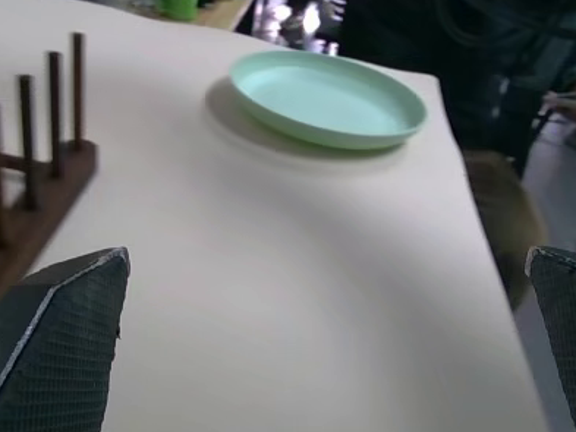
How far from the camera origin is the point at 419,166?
1.682 feet

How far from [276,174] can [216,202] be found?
0.225 ft

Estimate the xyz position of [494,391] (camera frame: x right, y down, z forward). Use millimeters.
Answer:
(107, 91, 300)

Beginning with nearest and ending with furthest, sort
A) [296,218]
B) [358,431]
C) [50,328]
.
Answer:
[50,328] → [358,431] → [296,218]

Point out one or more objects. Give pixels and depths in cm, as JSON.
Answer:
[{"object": "green plate", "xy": [329, 98], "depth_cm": 60.1}]

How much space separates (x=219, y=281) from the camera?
0.330m

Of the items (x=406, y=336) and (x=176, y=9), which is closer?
(x=406, y=336)

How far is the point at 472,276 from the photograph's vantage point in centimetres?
38.6

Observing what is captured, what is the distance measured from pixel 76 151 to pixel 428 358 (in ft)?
0.849

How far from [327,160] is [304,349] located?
0.726 ft

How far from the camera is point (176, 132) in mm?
475

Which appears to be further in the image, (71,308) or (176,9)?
(176,9)

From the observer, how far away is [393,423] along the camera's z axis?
27.0 centimetres

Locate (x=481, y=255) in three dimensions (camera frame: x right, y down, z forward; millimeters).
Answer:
(136, 28, 410)

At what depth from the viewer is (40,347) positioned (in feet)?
0.225

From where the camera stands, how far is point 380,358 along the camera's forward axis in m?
0.304

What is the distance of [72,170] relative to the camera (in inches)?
14.46

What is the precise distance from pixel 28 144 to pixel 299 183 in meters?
0.203
